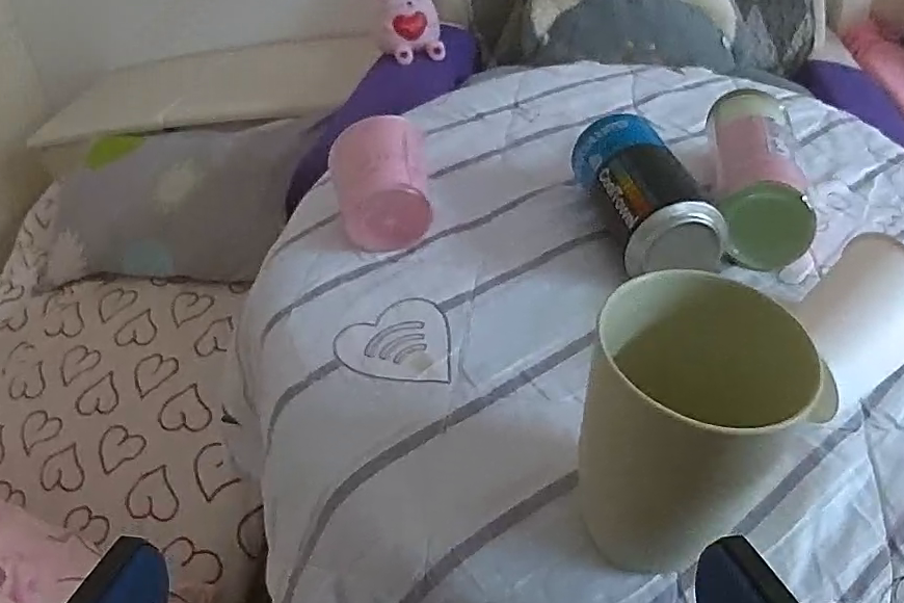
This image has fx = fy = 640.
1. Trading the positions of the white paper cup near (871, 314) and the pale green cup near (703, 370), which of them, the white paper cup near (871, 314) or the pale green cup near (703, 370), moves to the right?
the pale green cup
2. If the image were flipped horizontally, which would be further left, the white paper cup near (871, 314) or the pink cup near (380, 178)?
the white paper cup
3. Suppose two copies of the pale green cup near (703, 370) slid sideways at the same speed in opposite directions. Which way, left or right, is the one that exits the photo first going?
right
